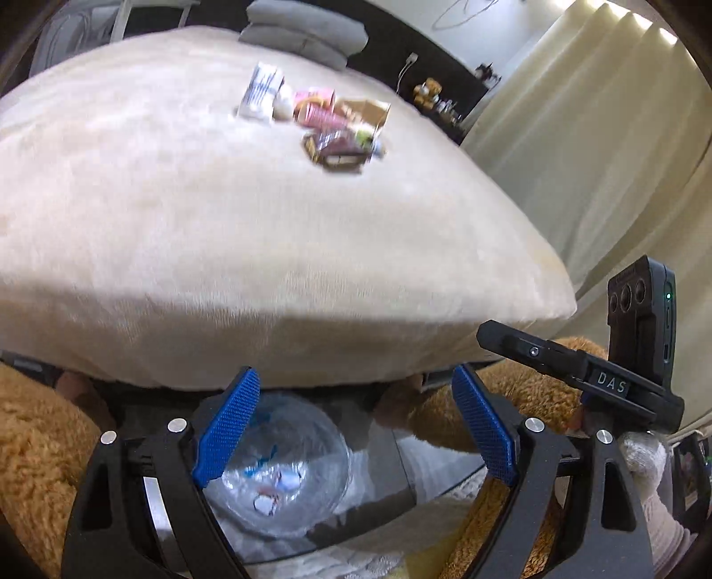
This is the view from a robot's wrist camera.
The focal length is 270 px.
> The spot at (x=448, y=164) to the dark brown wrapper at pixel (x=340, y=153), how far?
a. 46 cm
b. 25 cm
a. 46 cm
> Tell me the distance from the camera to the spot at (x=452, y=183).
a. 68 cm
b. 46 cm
b. 46 cm
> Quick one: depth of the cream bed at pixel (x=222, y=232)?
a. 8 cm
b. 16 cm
b. 16 cm
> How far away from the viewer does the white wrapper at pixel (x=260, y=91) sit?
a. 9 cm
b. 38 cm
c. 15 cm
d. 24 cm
d. 24 cm
